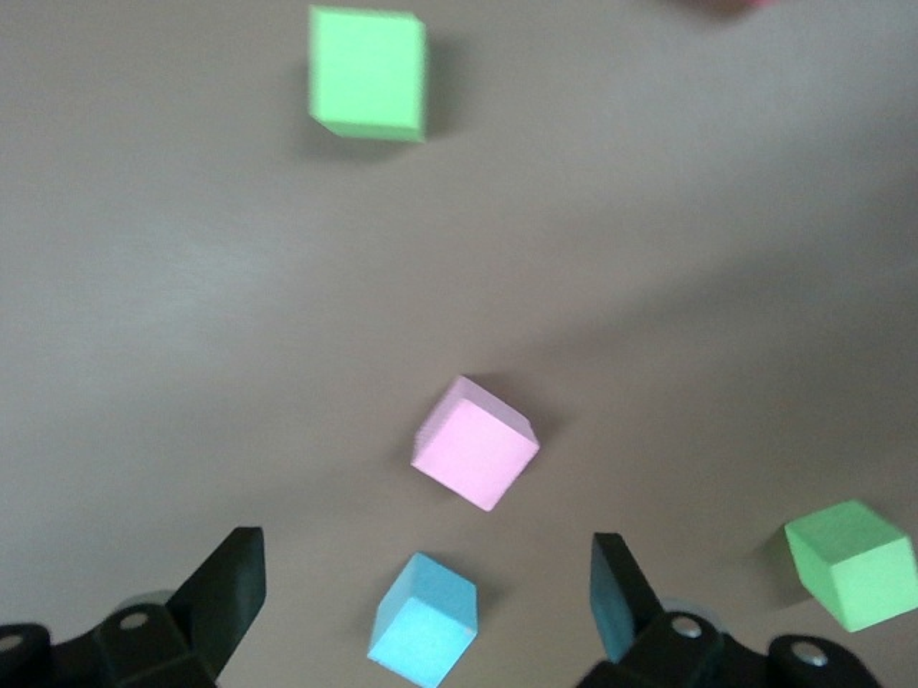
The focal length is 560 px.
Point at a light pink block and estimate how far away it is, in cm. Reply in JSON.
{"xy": [476, 443], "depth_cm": 37.5}
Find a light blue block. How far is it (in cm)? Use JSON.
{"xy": [425, 627], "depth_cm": 40.6}
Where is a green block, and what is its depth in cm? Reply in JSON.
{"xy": [852, 558], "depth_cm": 40.0}
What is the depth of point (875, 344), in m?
0.42
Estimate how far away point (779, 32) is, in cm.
37.8
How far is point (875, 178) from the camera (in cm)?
39.7
